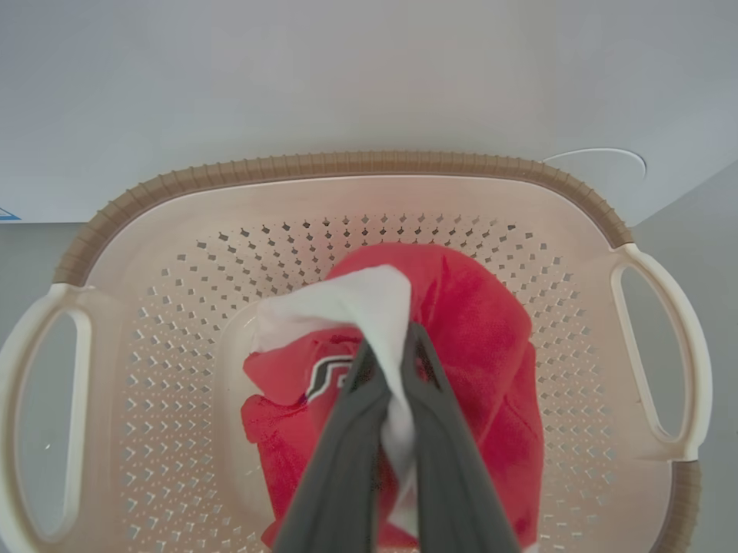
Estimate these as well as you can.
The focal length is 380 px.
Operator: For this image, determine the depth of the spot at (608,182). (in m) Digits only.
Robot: 0.276
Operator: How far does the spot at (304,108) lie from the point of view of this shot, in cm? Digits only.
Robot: 20.5
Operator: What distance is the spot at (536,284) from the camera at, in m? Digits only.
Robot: 0.226
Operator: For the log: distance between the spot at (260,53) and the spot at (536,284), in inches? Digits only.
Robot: 7.5
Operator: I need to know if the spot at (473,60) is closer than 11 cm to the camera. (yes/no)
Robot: no
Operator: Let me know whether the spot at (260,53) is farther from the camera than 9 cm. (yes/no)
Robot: yes
